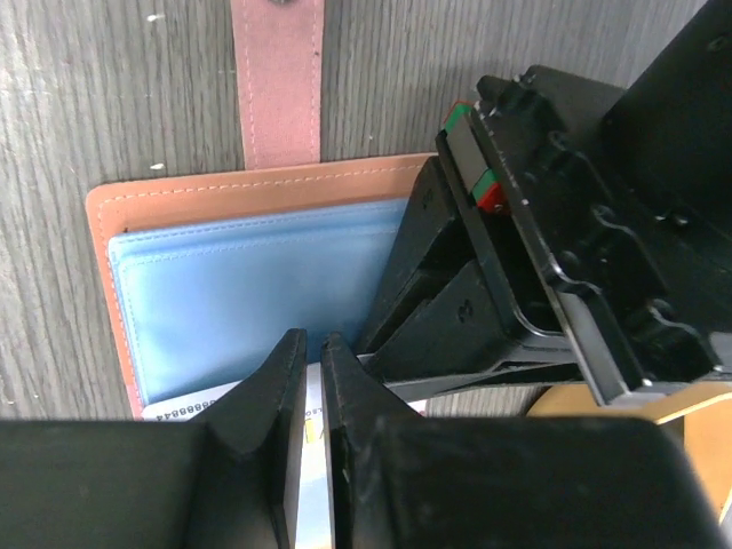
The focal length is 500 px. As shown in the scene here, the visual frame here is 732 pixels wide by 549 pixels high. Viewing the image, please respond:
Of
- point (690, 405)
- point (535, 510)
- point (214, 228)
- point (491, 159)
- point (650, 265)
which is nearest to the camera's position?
point (535, 510)

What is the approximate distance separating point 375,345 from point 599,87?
0.300 ft

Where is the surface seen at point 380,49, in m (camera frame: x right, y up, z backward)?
(0.004, 0.062, -0.137)

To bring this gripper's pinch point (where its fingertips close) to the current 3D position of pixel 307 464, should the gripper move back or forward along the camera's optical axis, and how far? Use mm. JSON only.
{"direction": "forward", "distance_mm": 26}

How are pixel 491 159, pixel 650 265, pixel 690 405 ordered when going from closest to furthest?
pixel 650 265 → pixel 491 159 → pixel 690 405

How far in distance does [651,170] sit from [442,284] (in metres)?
0.05

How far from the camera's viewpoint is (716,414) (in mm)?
237

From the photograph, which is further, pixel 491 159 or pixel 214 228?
pixel 214 228

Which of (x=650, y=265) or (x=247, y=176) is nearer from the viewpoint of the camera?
(x=650, y=265)

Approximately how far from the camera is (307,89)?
132 millimetres

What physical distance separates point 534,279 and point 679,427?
204 millimetres

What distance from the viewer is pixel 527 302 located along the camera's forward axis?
97 mm

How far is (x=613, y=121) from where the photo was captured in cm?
11.0

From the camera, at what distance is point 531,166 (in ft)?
0.34

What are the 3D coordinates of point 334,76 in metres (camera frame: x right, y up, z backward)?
(-0.009, 0.054, -0.134)

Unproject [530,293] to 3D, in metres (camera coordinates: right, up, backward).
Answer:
(0.032, -0.004, -0.099)

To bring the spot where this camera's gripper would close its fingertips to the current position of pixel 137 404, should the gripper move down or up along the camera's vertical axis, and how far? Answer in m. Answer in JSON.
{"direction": "down", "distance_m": 0.020}

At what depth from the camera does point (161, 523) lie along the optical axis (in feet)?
0.10

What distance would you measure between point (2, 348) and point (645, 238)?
152mm

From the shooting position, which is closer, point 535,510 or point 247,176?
point 535,510

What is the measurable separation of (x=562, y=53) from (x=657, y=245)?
0.317 feet

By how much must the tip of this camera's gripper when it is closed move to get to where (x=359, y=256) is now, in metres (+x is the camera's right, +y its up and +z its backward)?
(0.014, 0.025, -0.004)

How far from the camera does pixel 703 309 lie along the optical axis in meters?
0.09

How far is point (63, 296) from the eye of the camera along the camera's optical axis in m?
0.12

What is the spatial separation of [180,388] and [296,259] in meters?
0.05

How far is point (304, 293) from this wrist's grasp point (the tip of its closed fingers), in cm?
1.4

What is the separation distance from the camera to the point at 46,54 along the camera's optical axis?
0.10 meters
